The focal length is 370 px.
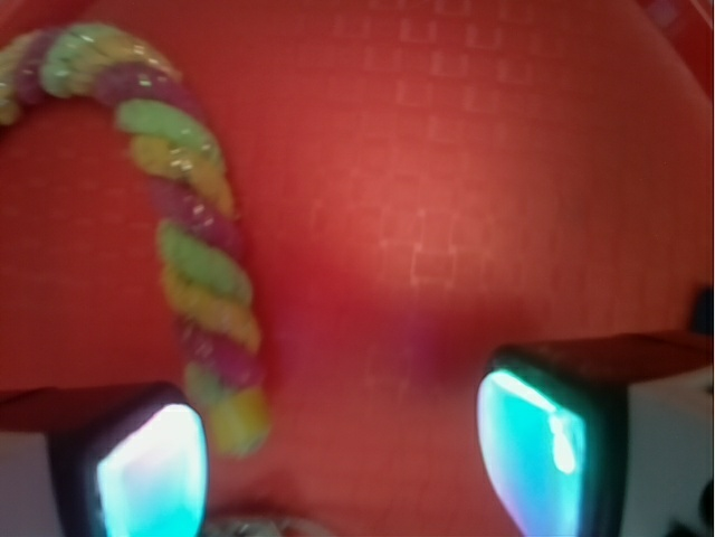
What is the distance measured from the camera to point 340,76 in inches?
3.53

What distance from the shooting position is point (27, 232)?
0.094 meters

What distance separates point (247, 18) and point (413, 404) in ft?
0.347

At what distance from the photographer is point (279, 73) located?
0.296ft

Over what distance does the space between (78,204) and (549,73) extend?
12.5 centimetres

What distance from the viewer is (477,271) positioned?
89 mm

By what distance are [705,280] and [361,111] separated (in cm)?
9.9

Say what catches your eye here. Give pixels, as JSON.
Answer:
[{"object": "multicolored rope", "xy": [198, 262]}]

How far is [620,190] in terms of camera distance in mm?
87

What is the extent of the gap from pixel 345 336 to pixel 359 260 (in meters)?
0.019

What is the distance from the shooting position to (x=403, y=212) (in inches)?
3.54

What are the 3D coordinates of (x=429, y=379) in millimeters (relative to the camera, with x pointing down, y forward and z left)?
(26, 90, -22)

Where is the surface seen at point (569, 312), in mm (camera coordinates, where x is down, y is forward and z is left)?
(10, 88, -56)

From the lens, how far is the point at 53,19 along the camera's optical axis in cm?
8.9

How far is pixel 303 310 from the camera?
0.299ft
